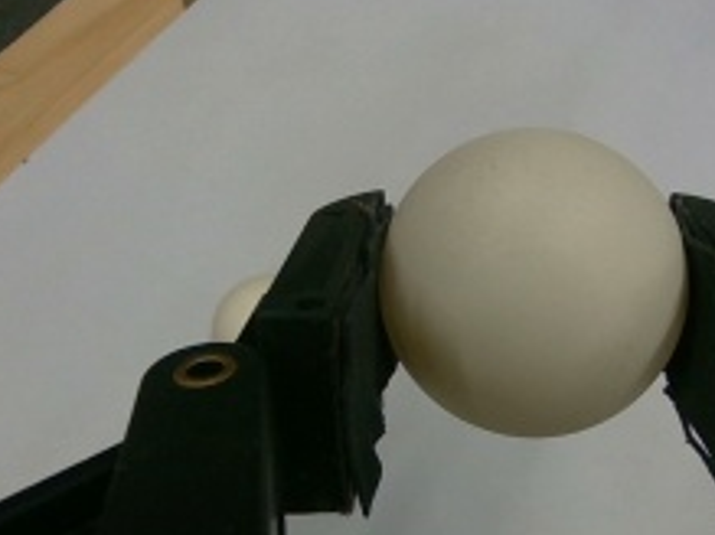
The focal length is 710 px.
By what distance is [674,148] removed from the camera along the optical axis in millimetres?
292

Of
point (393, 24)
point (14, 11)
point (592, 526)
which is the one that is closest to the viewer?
point (592, 526)

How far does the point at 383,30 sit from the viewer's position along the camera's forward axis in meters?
0.358

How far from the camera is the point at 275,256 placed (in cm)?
30.3

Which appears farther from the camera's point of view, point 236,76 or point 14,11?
point 14,11

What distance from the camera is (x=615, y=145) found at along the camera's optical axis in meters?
0.298

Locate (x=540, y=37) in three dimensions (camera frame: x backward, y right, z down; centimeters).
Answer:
(-33.7, 9.0, -11.4)

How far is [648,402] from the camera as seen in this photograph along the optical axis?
0.243 metres

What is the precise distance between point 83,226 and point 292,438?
27.6 centimetres

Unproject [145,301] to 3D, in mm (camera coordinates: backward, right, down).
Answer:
(-303, -84, 13)

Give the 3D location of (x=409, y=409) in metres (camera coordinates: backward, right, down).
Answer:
(-0.259, 0.020, 0.051)

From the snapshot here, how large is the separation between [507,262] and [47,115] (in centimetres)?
37.8

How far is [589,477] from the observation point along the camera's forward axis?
0.771 ft

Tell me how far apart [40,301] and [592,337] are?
0.282m

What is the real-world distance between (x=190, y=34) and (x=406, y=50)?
11.6cm

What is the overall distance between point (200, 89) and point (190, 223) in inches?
3.12

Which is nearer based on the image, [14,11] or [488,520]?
[488,520]

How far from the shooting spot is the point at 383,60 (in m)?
0.348

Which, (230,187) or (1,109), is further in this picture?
(1,109)

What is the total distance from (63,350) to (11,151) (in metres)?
0.144

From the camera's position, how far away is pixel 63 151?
353 mm

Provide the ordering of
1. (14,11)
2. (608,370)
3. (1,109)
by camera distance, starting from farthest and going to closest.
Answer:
(14,11) → (1,109) → (608,370)

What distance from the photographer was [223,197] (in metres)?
0.323
